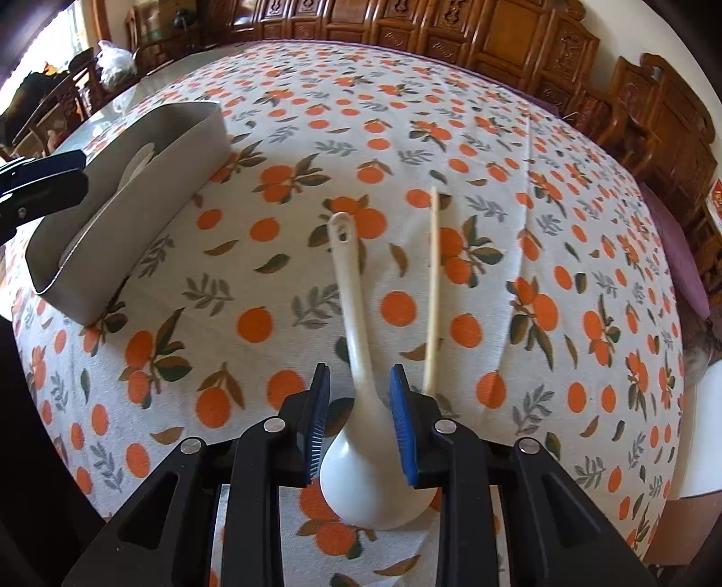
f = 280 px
further back: pixel [278, 146] or the counter at [271, 280]: Pixel [278, 146]
further back: pixel [298, 108] or pixel [216, 162]: Pixel [298, 108]
further back: pixel [433, 346] or pixel [231, 204]: Pixel [231, 204]
lens-to-pixel [308, 211] distance: 182 millimetres
camera depth of pixel [561, 313]: 162 millimetres
distance between pixel [433, 346] and the counter at [271, 280]: 99 millimetres
Euclidean pixel [278, 146]–pixel [561, 313]: 271 millimetres
est. distance pixel [231, 204] to pixel [216, 162]: 54 millimetres
